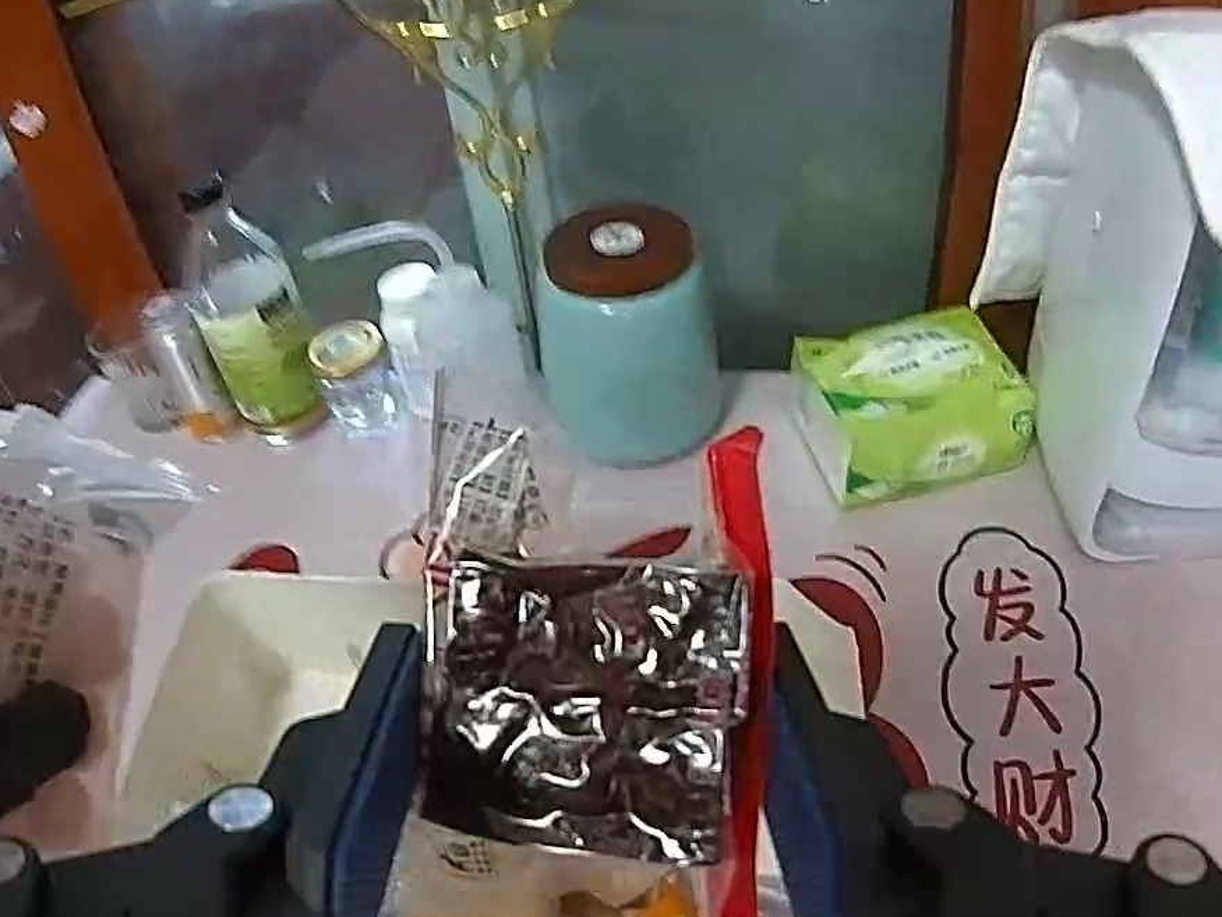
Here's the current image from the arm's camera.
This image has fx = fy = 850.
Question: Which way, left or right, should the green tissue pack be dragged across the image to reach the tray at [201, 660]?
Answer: left

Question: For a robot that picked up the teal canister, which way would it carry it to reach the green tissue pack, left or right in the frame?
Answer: right

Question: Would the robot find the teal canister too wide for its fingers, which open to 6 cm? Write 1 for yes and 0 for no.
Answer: 1

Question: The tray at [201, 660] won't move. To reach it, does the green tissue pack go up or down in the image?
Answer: down

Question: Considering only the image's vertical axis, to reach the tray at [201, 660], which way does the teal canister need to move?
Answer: down

